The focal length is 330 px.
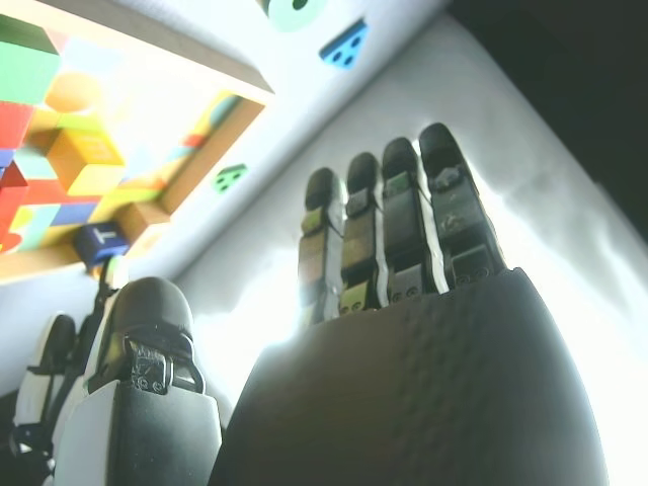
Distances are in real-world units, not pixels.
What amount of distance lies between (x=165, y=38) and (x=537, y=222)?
2.194 feet

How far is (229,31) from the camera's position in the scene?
268 millimetres

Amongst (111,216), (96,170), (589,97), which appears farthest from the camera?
(589,97)

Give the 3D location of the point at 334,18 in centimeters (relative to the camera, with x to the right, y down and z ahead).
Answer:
(-1.3, -25.9, 35.8)

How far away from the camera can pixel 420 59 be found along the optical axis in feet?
2.170

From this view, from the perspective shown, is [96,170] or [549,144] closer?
[96,170]

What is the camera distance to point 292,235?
0.764 m

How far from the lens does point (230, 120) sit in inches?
14.85

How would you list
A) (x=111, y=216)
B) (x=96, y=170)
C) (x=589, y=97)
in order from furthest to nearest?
(x=589, y=97) > (x=111, y=216) > (x=96, y=170)

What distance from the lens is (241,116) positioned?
37.3 centimetres

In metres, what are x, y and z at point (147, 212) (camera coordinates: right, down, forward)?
(-0.238, -0.056, 0.397)

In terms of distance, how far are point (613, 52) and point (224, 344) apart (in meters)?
1.016

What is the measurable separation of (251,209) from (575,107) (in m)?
0.689

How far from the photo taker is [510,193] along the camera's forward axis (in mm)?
662

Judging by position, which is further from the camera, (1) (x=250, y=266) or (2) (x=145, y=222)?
(1) (x=250, y=266)

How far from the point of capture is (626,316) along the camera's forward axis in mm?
645

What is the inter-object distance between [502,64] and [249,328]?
0.783 meters

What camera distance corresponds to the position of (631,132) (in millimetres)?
607

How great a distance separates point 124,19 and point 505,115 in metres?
0.652

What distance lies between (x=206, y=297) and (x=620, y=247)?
2.956ft

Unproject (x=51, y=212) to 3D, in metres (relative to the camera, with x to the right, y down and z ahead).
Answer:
(-0.279, -0.044, 0.310)

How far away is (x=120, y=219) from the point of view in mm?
396
